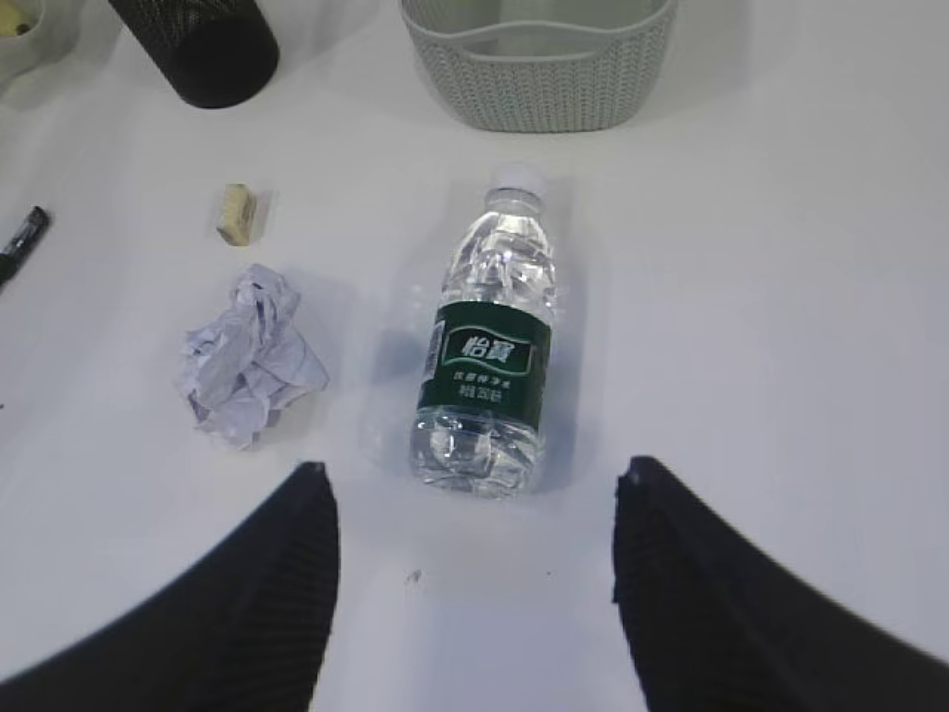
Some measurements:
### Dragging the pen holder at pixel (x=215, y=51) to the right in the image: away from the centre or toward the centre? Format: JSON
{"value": "toward the centre"}

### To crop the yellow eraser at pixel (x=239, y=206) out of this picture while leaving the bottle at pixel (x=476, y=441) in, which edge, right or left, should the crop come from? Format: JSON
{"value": "left"}

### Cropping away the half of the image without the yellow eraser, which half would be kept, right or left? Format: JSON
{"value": "left"}

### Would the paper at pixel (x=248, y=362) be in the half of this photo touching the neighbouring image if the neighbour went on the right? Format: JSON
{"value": "no"}

